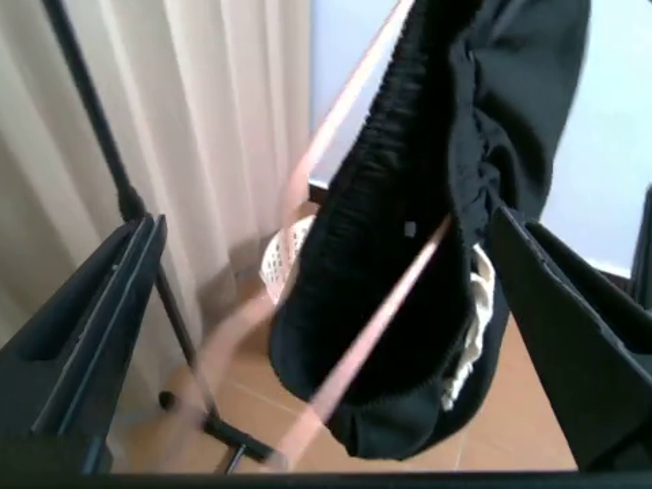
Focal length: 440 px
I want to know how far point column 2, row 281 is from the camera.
70.6cm
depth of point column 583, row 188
132.4cm
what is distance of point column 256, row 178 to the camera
131.1cm
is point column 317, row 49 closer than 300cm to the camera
yes
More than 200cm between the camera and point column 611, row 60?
no
